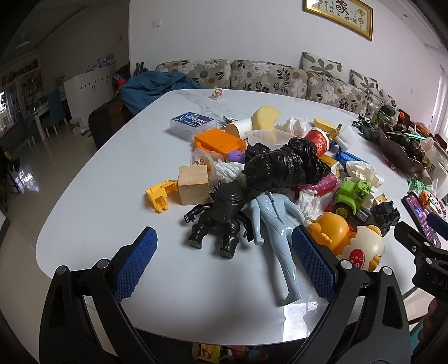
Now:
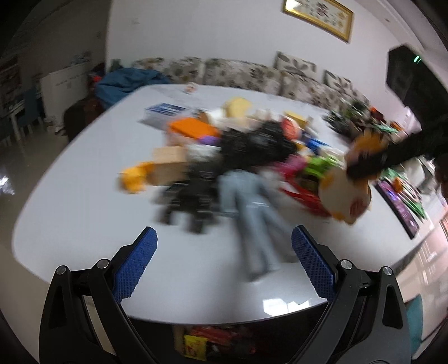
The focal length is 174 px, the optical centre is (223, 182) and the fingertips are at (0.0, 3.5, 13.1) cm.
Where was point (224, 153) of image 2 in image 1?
[250, 175]
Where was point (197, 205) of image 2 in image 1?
[224, 229]
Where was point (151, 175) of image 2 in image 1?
[177, 194]
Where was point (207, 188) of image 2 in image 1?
[235, 212]
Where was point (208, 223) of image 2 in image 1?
[235, 248]
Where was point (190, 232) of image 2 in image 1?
[216, 257]
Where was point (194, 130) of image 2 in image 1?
[220, 144]
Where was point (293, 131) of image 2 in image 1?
[321, 144]
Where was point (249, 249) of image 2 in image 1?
[277, 276]
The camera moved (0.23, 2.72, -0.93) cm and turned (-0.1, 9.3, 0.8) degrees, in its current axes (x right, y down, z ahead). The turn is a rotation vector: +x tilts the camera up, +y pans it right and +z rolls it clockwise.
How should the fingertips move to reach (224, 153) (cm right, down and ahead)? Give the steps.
Same point in image 1: (250, 175)
Lens distortion: small
Corrected for the turn = (250, 175) rotated by (0.1, -9.3, -0.8) degrees = (221, 175)
Parallax in y = 175 − 153 = 22 px
Pixels from centre = 175 − 182 = -7 px
Depth = (focal length × move down − pixels from centre × move ahead) / parallax = (174 × 2.72 − (-7) × (-0.93)) / 22 = (473.28 − 6.51) / 22 = 466.77 / 22 = 21.2 cm
Right of the camera = (x − centre x) × depth / focal length = (224 − 223) × 21.2 / 174 = 0.1 cm
Down from the camera = (y − centre y) × depth / focal length = (153 − 182) × 21.2 / 174 = -3.5 cm
From the fingertips = (right, down, depth) − fingertips = (0.1, -3.5, 21.2) − (0.0, 3.5, 13.1) = (0.1, -7.0, 8.1) cm
Would the fingertips close on that exact spot? no
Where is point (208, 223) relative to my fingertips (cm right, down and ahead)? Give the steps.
Same point in image 1: (235, 248)
Lens distortion: too large to triangulate
Estimated depth ≈ 20.6 cm
Right of the camera ≈ -1.9 cm
Down from the camera ≈ 5.0 cm
From the fingertips = (right, down, depth) − fingertips = (-1.9, 5.0, 20.6) − (0.0, 3.5, 13.1) = (-1.9, 1.5, 7.5) cm
Would the fingertips close on that exact spot? no
